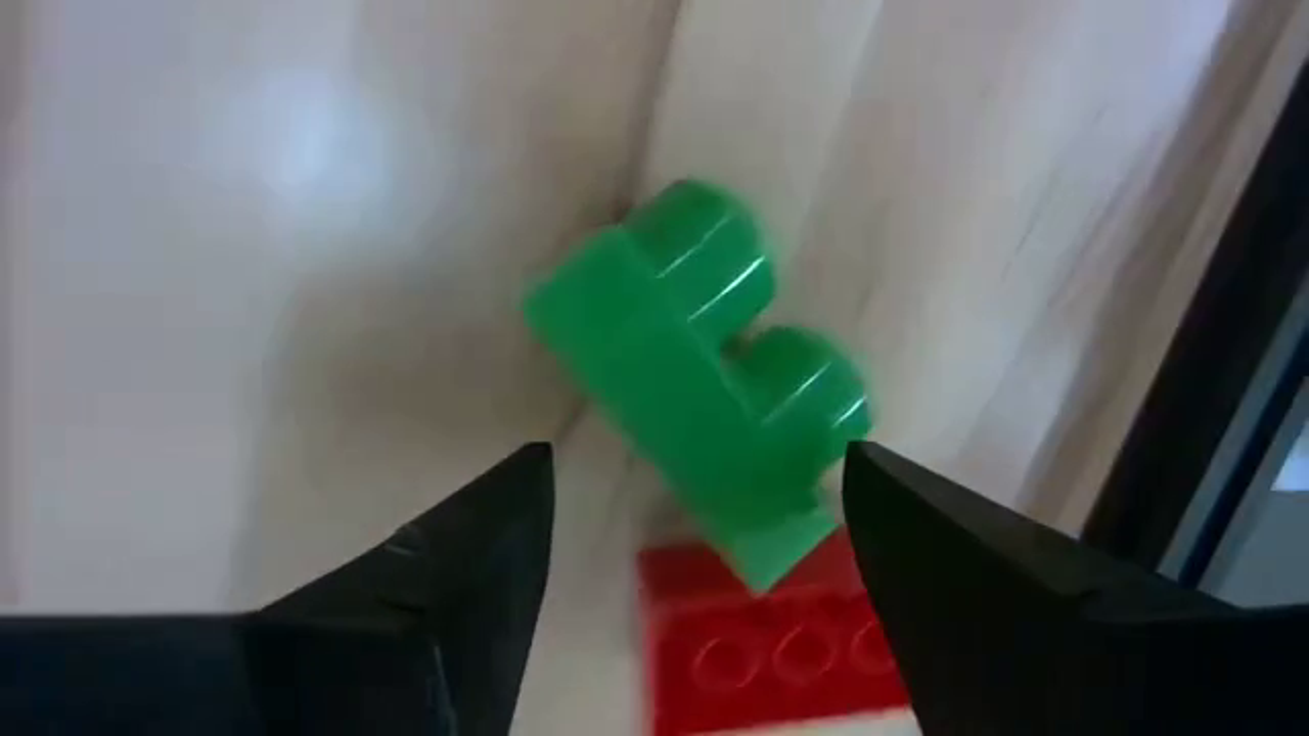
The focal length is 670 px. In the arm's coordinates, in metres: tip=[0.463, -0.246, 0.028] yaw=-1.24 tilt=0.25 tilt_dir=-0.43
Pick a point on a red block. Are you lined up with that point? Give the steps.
Red block: at (774, 657)
Going straight down, the gripper lands at: (713, 475)
Gap right in the image: about 0.017 m
Gap up in the image: about -0.043 m
Image right, in the arm's axes = (cos(yaw), sin(yaw)) = (cos(-1.24), sin(-1.24)) = (0.325, -0.946)
Image up, in the arm's axes = (-sin(yaw), cos(yaw)) = (0.946, 0.325)
Move = gap right * image right + gap up * image up = 0.017 * (0.325, -0.946) + (-0.043) * (0.946, 0.325) = (-0.035, -0.030) m
Goal = tip + move = (0.463, -0.246) + (-0.035, -0.030) = (0.428, -0.276) m
Length of the move = sqrt((-0.035)^2 + (-0.030)^2) = 0.046 m
Lined up (within 0.02 m)? 0.046 >= 0.02, so no
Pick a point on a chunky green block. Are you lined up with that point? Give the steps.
Chunky green block: at (739, 407)
Going straight down, the gripper lands at: (713, 475)
Gap right in the image: about 0.004 m
Gap up in the image: about 0.012 m
Image right, in the arm's axes = (cos(yaw), sin(yaw)) = (cos(-1.24), sin(-1.24)) = (0.325, -0.946)
Image up, in the arm's axes = (-sin(yaw), cos(yaw)) = (0.946, 0.325)
Move = gap right * image right + gap up * image up = 0.004 * (0.325, -0.946) + 0.012 * (0.946, 0.325) = (0.013, 0.000) m
Goal = tip + move = (0.463, -0.246) + (0.013, 0.000) = (0.476, -0.246) m
Length of the move = sqrt(0.013^2 + 0.000^2) = 0.013 m
Lined up (within 0.02 m)? 0.013 < 0.02, so yes
